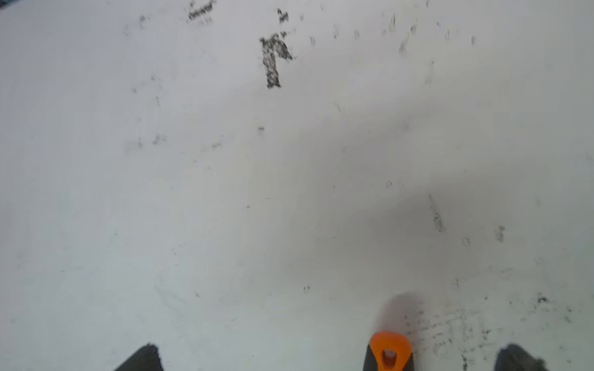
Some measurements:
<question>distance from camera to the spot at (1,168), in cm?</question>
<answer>32.1 cm</answer>
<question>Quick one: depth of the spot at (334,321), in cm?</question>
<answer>18.9 cm</answer>
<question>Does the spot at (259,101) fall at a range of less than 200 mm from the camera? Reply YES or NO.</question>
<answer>NO</answer>
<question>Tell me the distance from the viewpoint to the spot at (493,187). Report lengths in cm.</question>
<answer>17.8 cm</answer>
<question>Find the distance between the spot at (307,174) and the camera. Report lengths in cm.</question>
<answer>21.9 cm</answer>
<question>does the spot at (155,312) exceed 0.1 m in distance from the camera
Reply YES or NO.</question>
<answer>YES</answer>
